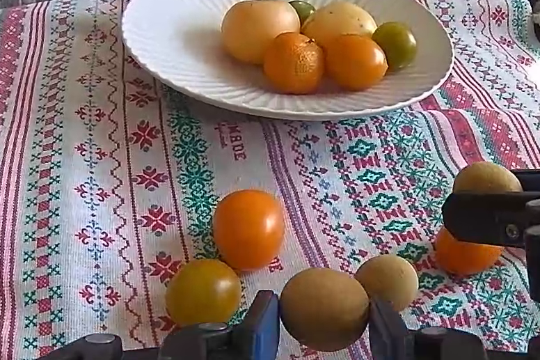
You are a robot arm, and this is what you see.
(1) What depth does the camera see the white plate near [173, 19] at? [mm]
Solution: 324 mm
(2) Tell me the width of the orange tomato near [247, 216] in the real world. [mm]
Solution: 31 mm
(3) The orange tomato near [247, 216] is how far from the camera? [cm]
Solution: 22.2 cm
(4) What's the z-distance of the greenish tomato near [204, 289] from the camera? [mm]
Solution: 195 mm
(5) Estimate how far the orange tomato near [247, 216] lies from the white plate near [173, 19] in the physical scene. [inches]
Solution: 6.9 in
